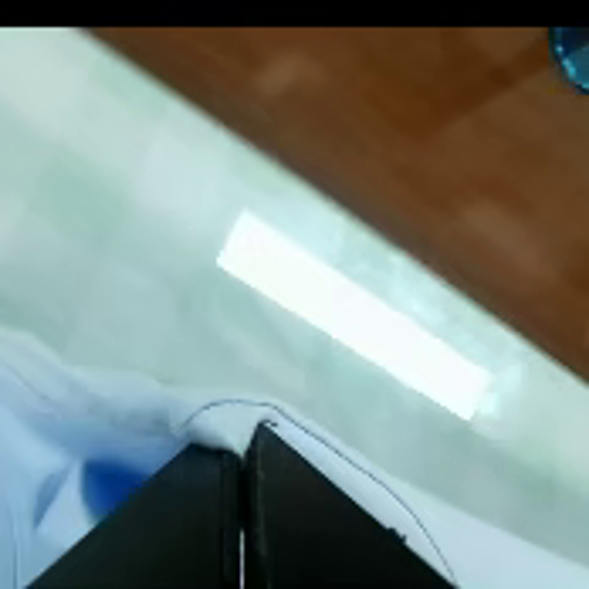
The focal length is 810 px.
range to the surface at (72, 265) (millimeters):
328
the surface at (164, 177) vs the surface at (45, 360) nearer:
surface at (45, 360)
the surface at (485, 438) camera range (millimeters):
453
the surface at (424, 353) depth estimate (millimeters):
441
